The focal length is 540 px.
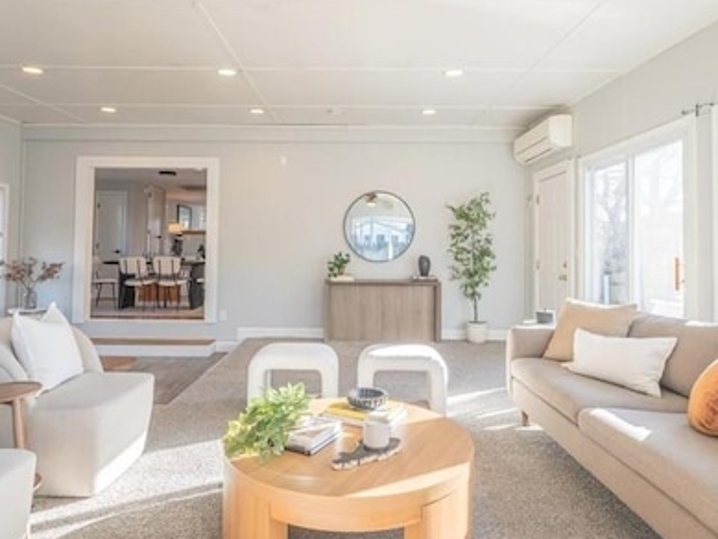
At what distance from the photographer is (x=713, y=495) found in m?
1.85

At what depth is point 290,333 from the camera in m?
6.73

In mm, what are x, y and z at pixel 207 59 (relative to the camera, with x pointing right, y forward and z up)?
(-1203, 4112, 1667)

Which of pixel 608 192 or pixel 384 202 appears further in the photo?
pixel 384 202

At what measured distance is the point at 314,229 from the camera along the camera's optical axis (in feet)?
21.9

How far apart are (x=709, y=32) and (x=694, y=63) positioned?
22cm

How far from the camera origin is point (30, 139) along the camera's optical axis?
6.43m

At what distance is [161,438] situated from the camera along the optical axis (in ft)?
11.3

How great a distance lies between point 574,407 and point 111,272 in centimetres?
979

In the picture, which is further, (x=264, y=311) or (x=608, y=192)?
(x=264, y=311)

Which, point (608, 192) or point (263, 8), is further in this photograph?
point (608, 192)

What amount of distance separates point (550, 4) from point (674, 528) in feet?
9.06

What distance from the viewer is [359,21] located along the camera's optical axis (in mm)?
3367

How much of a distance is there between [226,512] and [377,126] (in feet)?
17.0

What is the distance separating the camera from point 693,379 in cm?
289

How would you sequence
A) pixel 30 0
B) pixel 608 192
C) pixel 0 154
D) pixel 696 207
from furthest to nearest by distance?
pixel 0 154 > pixel 608 192 > pixel 696 207 > pixel 30 0

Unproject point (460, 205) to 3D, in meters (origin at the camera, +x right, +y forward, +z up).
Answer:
(1.26, 6.70, 0.82)

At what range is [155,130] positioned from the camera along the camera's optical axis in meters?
6.47

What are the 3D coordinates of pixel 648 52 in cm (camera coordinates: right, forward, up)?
(216, 394, 163)

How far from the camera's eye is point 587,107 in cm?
508

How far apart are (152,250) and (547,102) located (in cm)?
879

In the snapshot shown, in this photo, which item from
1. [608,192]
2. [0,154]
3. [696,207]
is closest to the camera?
[696,207]

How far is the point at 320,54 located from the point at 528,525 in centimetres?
333
